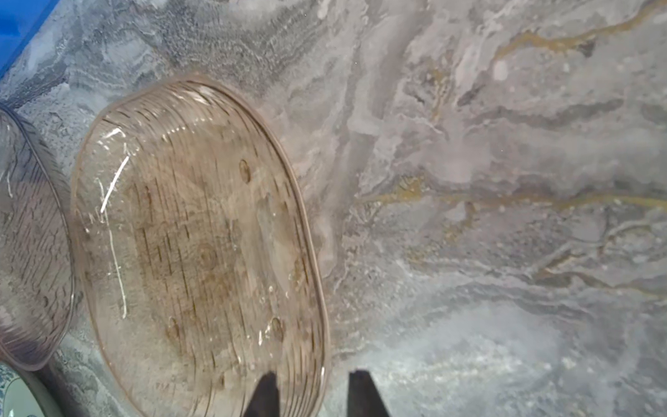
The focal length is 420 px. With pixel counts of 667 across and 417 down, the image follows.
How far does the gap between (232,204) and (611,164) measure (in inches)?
5.32

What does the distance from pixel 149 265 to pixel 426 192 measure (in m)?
0.151

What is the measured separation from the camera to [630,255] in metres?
0.116

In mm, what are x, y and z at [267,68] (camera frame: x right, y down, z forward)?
(-26, -52, 158)

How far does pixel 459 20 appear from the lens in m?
0.123

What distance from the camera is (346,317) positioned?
163mm

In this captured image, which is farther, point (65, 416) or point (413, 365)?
point (65, 416)

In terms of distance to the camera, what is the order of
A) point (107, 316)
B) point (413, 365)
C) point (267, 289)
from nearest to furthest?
point (413, 365)
point (267, 289)
point (107, 316)

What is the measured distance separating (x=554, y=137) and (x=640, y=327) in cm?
5.1

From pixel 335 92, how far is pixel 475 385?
102mm

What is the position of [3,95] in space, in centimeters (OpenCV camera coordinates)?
(-22.2, -7.1, 26.3)

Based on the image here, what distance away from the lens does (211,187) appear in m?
0.185

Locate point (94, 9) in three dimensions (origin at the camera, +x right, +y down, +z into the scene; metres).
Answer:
(-0.125, -0.097, 0.203)

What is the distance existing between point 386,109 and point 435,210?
0.035 meters

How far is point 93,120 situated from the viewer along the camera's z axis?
0.713ft

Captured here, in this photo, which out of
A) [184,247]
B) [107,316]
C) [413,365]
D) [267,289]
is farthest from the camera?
[107,316]

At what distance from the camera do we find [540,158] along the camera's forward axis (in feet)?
0.398

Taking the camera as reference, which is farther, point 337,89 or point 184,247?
point 184,247

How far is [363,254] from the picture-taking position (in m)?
0.154

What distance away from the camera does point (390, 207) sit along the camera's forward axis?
5.74 inches

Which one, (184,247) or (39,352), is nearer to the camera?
(184,247)

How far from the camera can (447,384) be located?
0.490 ft

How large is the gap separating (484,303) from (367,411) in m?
0.057
